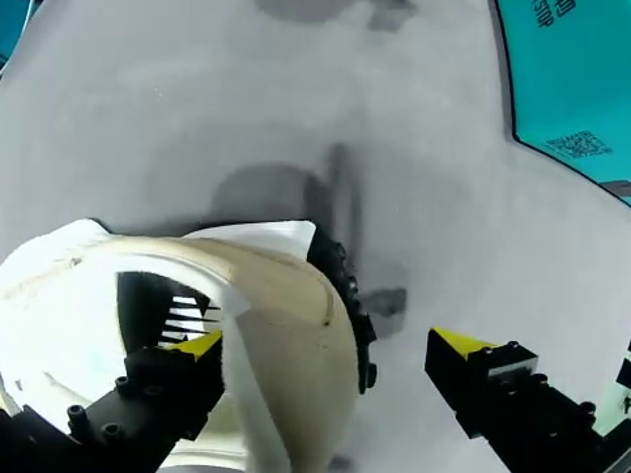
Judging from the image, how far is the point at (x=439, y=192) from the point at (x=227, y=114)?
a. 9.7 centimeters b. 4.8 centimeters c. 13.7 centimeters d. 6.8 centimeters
c

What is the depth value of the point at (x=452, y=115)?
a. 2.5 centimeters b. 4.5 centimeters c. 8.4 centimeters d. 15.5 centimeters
d

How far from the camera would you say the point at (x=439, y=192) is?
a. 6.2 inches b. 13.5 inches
a

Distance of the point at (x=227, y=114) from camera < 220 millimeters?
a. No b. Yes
b

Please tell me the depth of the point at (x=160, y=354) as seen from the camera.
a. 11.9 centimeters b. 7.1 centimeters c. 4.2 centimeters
b

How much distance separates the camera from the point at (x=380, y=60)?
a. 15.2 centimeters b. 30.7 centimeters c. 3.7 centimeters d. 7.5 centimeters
a

